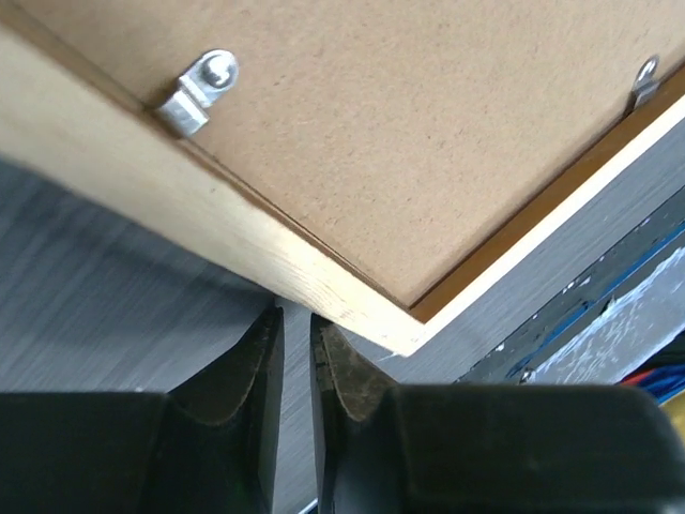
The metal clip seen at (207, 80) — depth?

~86 millimetres

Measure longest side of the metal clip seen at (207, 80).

~17 millimetres

